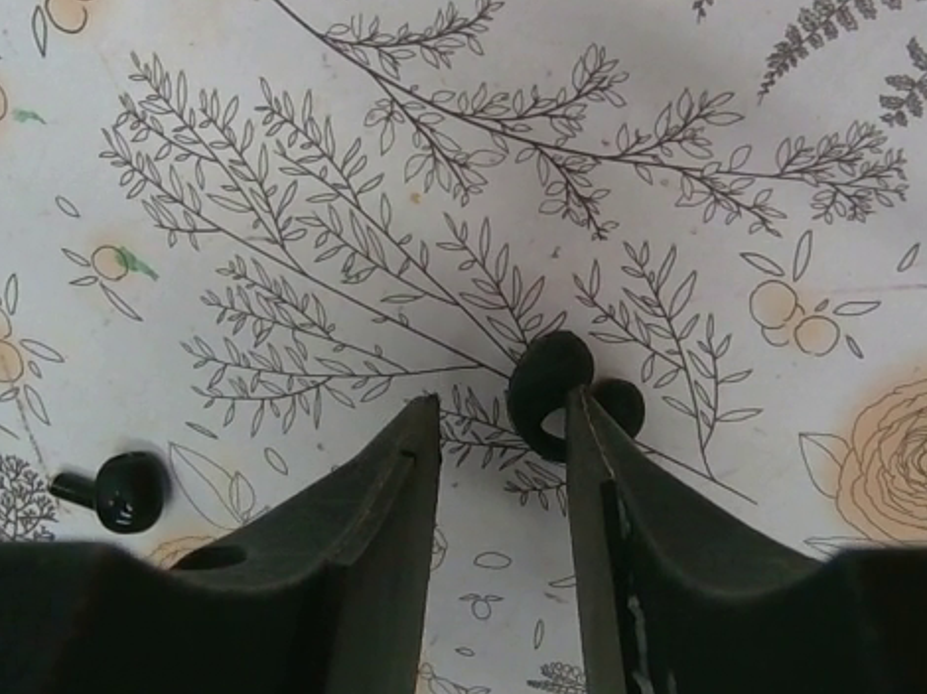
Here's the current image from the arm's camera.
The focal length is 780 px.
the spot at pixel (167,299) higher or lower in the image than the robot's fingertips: Higher.
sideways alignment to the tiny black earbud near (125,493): Left: 9 centimeters.
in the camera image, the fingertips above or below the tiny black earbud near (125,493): Above.
